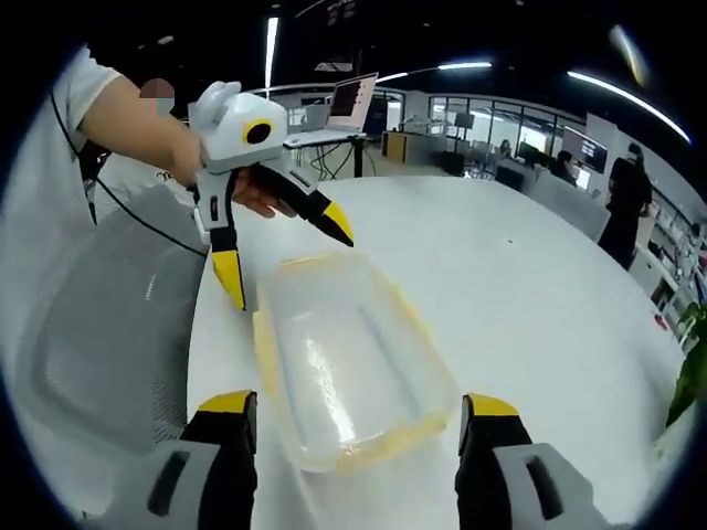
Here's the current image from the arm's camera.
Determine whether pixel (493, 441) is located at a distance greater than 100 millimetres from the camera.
nope
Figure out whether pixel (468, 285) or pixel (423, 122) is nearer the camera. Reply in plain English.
Pixel (468, 285) is in front.
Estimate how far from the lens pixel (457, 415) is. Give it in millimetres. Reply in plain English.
168 millimetres or so.
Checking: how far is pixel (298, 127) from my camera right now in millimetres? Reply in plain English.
The depth is 4741 millimetres.
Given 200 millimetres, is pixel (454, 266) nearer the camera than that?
nope
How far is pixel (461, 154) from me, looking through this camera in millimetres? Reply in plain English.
Approximately 4304 millimetres.
